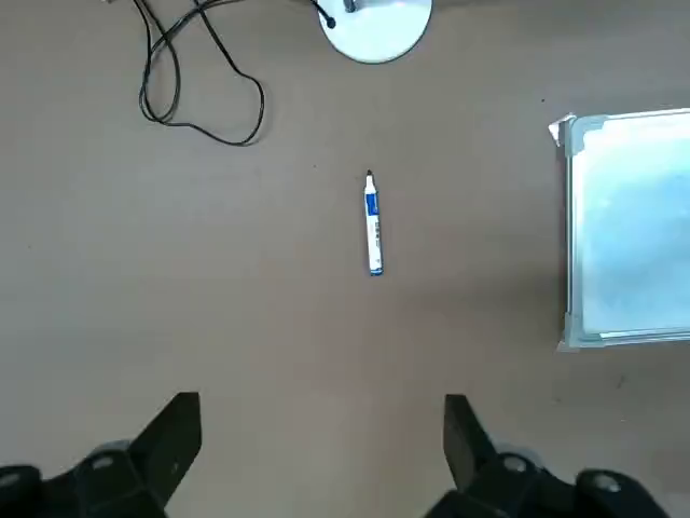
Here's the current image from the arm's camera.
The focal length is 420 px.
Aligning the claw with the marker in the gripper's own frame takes 0.038 meters right and 0.050 meters up.
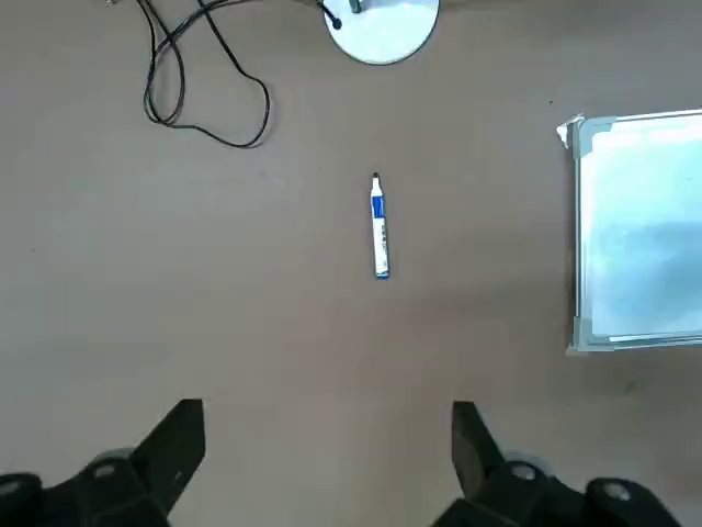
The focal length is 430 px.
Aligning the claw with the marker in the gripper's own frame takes 0.035 meters right and 0.054 meters up.
